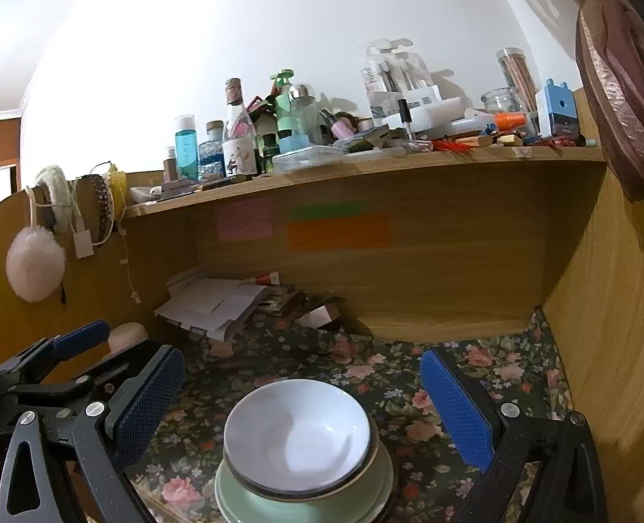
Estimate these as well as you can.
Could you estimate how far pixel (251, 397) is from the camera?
28.4 centimeters, roughly.
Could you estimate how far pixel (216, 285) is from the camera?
57.2 centimeters, roughly.
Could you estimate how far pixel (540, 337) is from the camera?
41.4 centimeters, roughly.
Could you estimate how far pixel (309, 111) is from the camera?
39.9 centimeters, roughly.
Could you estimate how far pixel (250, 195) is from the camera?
58.0 centimeters, roughly.
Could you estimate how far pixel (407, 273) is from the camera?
52.1 centimeters, roughly.
